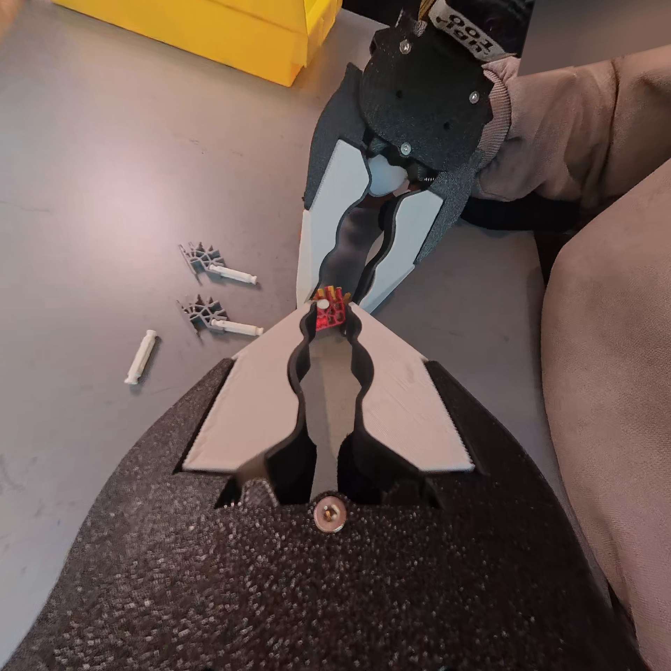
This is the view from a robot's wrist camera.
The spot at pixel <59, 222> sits twenty centimetres from the camera.
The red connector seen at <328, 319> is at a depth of eighteen centimetres.
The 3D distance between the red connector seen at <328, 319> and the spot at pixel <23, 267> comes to twenty centimetres.
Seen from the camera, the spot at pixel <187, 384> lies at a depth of seventeen centimetres.
